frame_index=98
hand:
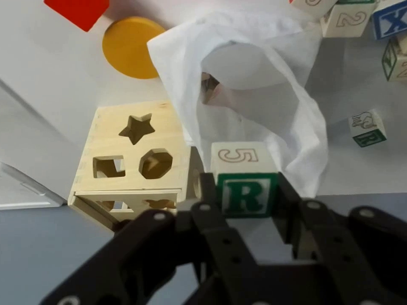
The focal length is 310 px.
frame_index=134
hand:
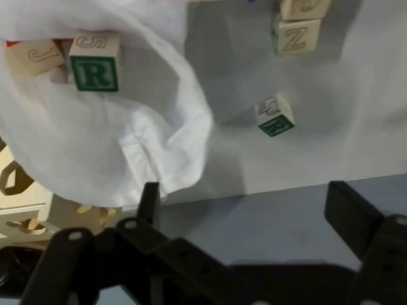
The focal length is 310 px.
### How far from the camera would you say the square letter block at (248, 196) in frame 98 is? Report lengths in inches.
Approximately 6.2 inches.

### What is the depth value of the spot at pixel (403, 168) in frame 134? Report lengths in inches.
Approximately 19.7 inches.

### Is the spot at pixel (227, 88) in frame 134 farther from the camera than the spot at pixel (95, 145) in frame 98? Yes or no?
No.

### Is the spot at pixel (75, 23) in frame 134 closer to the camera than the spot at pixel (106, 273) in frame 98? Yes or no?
No.

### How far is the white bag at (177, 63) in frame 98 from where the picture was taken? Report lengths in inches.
Approximately 9.9 inches.

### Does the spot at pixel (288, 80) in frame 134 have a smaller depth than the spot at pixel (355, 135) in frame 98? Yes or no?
Yes.

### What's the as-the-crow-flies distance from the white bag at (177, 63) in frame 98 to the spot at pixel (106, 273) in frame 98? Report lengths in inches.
Approximately 7.6 inches.

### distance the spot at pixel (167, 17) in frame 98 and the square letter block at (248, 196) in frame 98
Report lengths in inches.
Approximately 8.2 inches.

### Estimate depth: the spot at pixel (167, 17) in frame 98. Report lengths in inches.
Approximately 11.4 inches.

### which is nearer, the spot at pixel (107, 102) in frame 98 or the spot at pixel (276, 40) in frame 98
The spot at pixel (276, 40) in frame 98.

